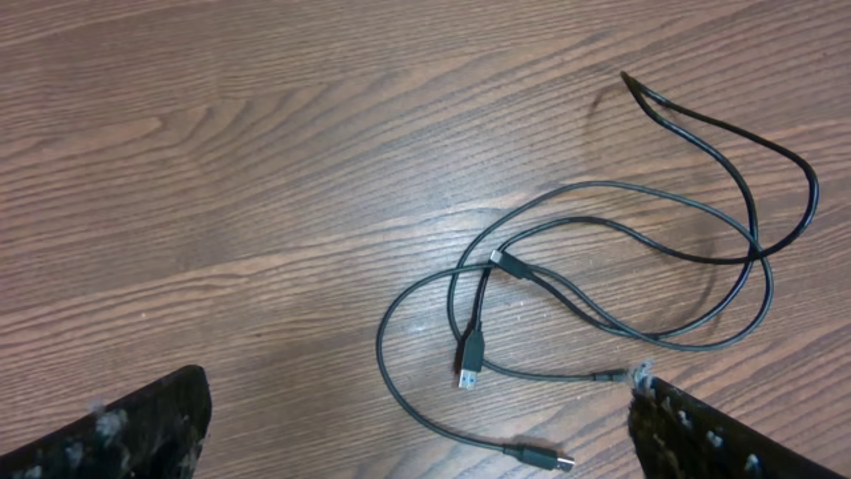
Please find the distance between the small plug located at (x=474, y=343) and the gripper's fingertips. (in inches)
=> roughly 8.5 inches
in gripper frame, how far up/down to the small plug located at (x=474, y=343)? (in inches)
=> 5.0 inches down
